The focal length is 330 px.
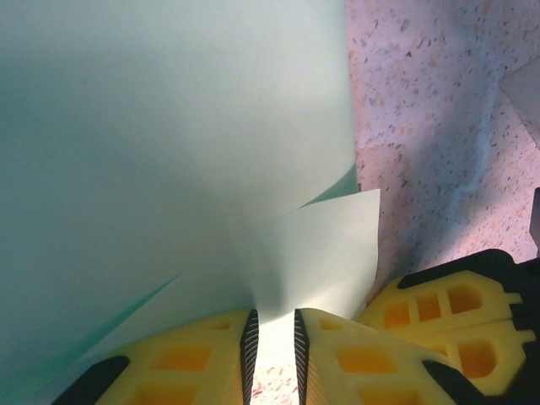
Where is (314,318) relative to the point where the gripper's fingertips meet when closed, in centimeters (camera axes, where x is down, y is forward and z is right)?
(-0.6, -1.3, 1.0)

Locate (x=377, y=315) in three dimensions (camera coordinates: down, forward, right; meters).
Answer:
(0.043, 0.123, 0.040)

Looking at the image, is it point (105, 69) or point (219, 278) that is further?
point (219, 278)

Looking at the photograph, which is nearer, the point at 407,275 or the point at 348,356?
the point at 348,356

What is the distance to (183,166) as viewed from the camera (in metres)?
0.066

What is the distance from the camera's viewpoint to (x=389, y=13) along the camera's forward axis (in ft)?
0.273

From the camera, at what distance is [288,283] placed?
0.309 feet

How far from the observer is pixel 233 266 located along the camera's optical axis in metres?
0.081

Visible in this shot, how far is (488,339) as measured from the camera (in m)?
0.093

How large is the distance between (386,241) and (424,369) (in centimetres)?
6.7

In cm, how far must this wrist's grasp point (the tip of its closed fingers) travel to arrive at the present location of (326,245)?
2.7

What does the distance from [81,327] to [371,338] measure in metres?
0.059

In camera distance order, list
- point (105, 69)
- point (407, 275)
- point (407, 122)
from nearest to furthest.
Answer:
point (105, 69) → point (407, 122) → point (407, 275)

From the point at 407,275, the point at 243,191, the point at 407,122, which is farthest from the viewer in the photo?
the point at 407,275

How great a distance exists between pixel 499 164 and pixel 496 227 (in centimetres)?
4.8

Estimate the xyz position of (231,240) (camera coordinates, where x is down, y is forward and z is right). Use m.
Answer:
(0.009, 0.078, -0.009)

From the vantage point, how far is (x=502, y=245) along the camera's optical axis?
0.206 m

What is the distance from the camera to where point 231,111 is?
68 millimetres

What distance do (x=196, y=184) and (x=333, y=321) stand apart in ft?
0.150

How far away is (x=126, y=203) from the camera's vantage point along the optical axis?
61mm

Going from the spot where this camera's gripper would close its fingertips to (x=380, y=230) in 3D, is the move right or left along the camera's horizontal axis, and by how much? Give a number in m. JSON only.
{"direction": "right", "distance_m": 0.038}

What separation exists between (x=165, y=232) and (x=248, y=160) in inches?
0.93

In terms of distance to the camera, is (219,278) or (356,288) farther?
(356,288)

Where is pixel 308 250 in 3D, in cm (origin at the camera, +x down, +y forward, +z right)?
(1.4, 9.4, 1.1)

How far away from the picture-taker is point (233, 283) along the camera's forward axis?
3.25 inches

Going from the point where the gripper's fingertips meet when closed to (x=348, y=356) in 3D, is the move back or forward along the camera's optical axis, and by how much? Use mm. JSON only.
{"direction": "back", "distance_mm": 26}

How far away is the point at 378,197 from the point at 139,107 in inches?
3.12
